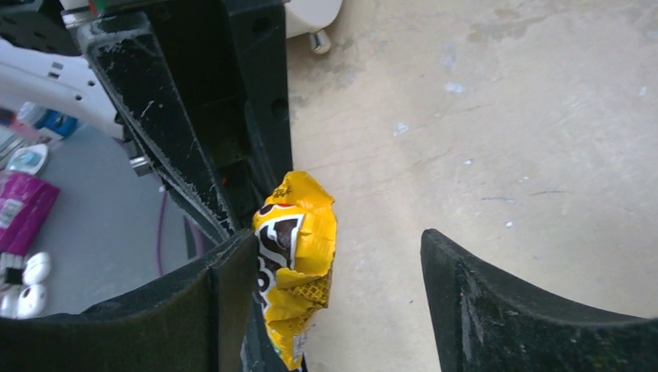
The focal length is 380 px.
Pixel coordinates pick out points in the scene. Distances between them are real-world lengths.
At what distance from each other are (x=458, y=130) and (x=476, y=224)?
0.323 feet

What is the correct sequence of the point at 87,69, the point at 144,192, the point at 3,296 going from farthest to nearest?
1. the point at 3,296
2. the point at 144,192
3. the point at 87,69

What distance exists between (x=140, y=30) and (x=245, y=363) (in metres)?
0.365

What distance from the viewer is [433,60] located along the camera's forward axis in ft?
1.381

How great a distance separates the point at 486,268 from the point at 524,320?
0.038 m

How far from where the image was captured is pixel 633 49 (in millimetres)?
323

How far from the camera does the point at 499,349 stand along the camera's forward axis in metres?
0.072

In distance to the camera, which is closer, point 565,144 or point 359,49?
point 565,144

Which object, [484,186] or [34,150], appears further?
[34,150]

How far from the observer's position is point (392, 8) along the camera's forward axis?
1.561 feet

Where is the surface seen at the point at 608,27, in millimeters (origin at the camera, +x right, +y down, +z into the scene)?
(256, -146, 340)

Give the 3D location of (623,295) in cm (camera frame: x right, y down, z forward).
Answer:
(21.9, 8.1, 26.9)

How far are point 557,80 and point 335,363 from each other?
1.114 ft

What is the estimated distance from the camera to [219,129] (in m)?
0.170

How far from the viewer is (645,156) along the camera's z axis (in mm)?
292

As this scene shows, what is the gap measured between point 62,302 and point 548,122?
70.7cm

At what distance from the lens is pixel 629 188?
0.290 m

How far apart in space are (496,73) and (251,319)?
14.37 inches

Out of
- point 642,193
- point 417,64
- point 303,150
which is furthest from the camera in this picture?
point 303,150

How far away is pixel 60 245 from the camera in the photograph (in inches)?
25.78

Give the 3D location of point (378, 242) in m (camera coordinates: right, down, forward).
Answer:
(0.049, 0.056, 0.380)

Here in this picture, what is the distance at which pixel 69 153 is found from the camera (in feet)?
2.443

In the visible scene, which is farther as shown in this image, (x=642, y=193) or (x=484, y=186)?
(x=484, y=186)
